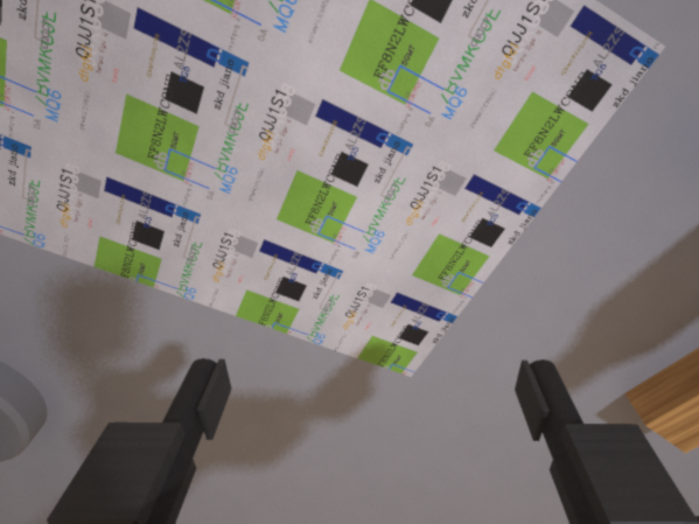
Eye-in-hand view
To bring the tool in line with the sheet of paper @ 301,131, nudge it left.
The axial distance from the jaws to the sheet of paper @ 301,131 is 7.7cm.
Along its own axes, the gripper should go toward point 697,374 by 18.9cm right and 7.3cm down.
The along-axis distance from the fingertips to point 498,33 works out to 7.7cm.
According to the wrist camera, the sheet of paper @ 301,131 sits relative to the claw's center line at 6.6cm up.
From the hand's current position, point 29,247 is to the left.
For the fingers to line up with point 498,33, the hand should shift 4.9cm right.
